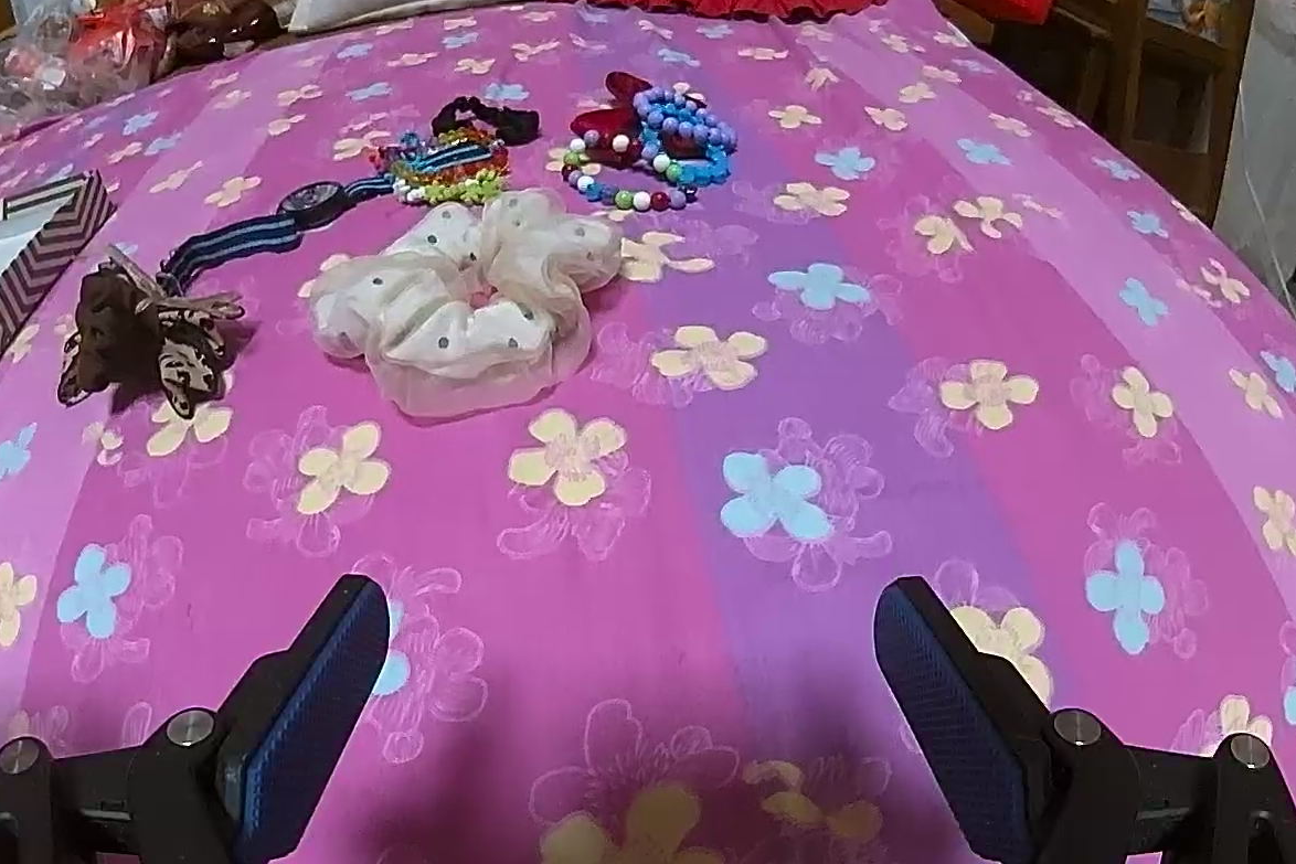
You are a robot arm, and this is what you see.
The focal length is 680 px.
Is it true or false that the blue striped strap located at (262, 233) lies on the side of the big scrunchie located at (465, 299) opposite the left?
false

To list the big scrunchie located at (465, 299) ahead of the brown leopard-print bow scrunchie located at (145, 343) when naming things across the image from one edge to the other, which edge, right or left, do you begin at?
right

